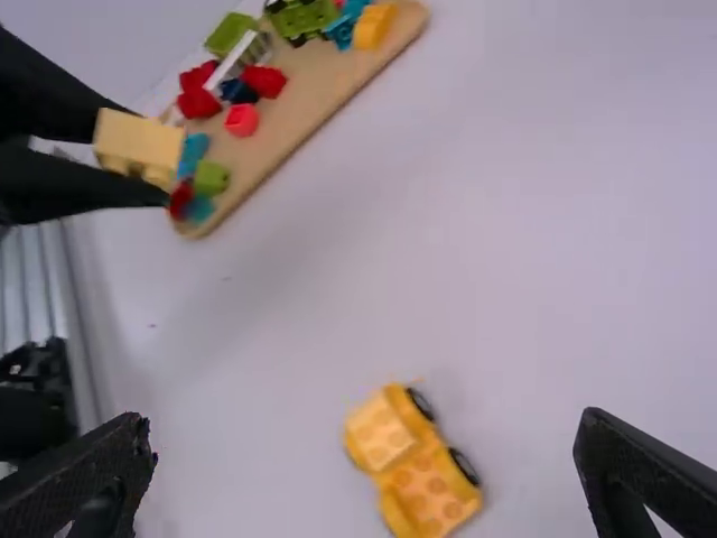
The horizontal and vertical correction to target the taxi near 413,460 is 3 cm to the right and 15 cm down.
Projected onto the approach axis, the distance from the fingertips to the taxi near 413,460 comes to 13 cm.
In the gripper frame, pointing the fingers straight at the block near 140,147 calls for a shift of 9 cm to the left and 4 cm up.
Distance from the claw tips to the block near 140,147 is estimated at 15 cm.
